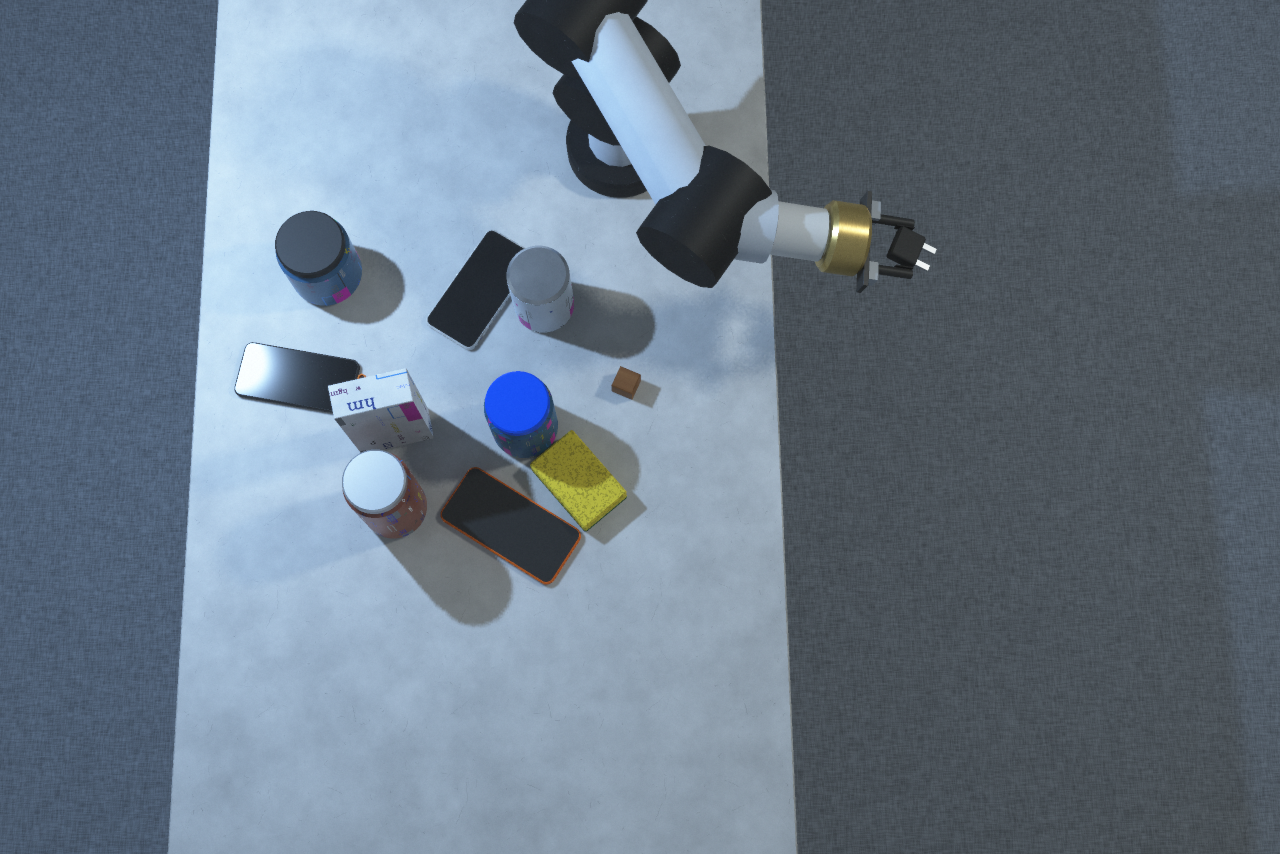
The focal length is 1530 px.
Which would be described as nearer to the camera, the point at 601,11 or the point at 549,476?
the point at 601,11

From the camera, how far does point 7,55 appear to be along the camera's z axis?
2747 millimetres

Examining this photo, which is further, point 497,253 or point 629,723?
point 497,253

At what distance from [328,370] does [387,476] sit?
240 mm

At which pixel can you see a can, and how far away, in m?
(540, 288), 1.776 m

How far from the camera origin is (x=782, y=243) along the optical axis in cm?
162.3

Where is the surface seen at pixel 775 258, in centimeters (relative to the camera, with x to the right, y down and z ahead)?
(23.4, -29.1, 263.1)

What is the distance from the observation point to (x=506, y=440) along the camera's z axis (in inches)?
69.25

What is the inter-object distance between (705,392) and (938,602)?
0.809m

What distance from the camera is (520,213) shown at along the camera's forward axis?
1.918 metres

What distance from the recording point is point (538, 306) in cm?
178.0

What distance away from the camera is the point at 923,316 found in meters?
2.601

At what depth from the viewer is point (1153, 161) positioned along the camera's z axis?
2669 mm

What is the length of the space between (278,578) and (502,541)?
10.57 inches

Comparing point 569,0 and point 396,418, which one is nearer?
point 569,0

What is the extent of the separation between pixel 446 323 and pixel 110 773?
3.471 ft

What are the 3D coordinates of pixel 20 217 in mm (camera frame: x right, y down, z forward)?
(-1083, -366, 2666)

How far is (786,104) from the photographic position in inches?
106.50
